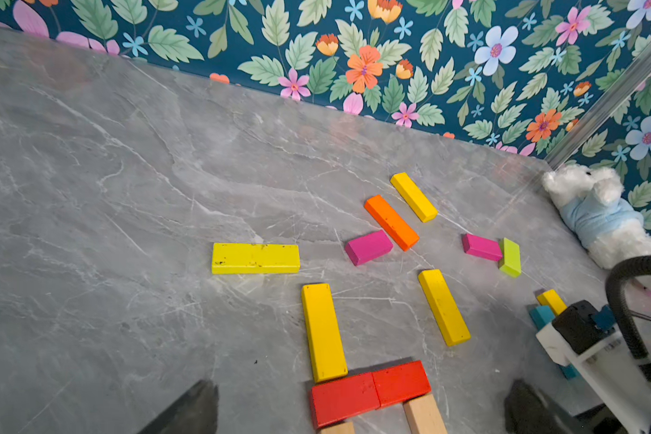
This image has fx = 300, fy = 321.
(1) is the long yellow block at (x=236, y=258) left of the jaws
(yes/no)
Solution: Yes
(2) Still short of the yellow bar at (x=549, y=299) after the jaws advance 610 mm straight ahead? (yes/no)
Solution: No
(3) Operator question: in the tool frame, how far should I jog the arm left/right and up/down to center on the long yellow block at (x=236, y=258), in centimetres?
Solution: 13.9 cm to the left, then 8.5 cm down
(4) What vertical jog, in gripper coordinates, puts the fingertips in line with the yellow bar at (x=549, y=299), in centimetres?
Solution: 21.1 cm down
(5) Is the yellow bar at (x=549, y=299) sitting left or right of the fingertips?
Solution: Right
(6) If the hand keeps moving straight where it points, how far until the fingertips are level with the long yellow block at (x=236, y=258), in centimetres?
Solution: 20.3 cm
